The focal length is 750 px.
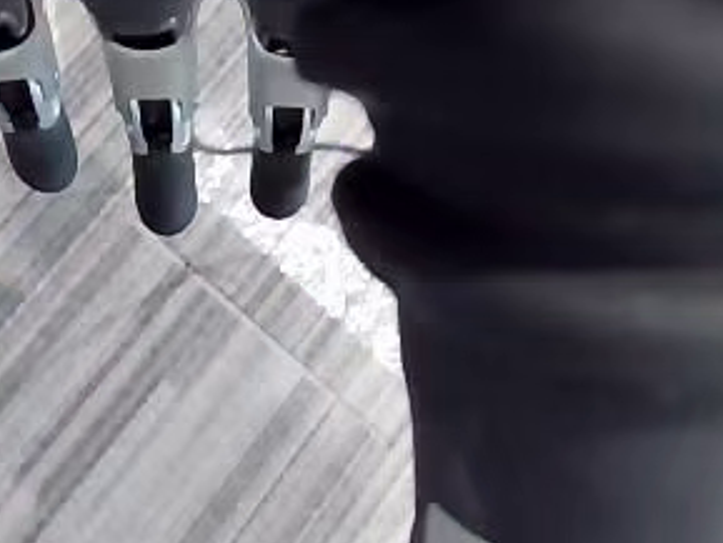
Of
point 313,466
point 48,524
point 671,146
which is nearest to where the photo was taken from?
point 671,146

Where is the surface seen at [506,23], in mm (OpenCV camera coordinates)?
(9, -16, 54)

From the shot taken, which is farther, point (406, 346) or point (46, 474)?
point (46, 474)

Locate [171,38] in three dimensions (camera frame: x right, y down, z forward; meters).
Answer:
(-0.031, -0.037, 0.123)

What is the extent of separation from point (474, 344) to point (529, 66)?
2.2cm

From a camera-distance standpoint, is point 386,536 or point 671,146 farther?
point 386,536

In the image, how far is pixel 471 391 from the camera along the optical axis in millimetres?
65

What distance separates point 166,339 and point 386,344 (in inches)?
8.17

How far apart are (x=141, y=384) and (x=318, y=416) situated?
6.43 inches

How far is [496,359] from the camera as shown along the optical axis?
0.204ft

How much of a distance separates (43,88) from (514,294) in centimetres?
10.9

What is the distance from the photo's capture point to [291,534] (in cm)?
64.7

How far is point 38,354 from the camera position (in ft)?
1.802

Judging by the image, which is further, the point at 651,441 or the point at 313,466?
the point at 313,466

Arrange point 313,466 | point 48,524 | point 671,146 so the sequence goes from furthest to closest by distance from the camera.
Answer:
point 313,466
point 48,524
point 671,146

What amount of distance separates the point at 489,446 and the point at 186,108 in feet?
0.375

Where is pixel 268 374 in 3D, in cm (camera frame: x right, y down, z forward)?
(-8.0, 8.9, 64.1)

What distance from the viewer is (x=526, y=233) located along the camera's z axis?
0.060 m

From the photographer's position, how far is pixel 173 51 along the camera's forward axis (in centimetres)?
12.7

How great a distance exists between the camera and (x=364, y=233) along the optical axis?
71mm

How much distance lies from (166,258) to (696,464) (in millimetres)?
571

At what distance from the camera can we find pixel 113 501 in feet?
1.877

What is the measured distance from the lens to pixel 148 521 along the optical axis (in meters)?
0.585
